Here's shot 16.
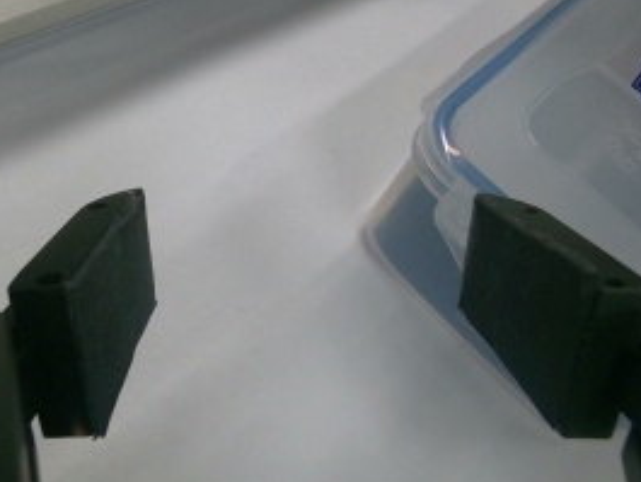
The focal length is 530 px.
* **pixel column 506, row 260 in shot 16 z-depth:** 0.097m
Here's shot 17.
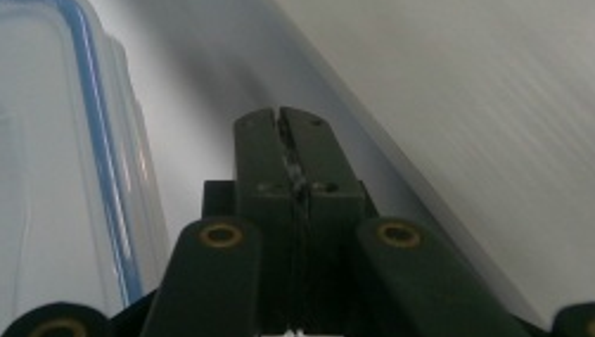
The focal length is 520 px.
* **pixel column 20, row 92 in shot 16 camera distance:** 0.189m
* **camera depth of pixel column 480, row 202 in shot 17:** 0.170m
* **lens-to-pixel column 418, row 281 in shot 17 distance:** 0.066m
